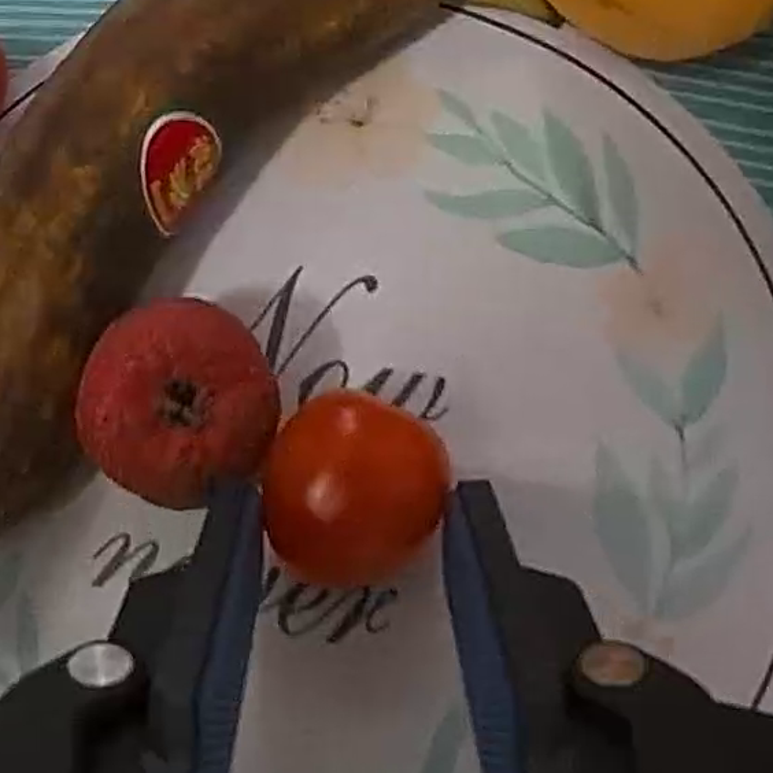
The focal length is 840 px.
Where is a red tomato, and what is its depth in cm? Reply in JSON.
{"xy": [359, 479], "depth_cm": 11.6}
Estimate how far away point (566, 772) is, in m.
0.067
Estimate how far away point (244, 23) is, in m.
0.135
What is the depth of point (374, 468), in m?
0.117
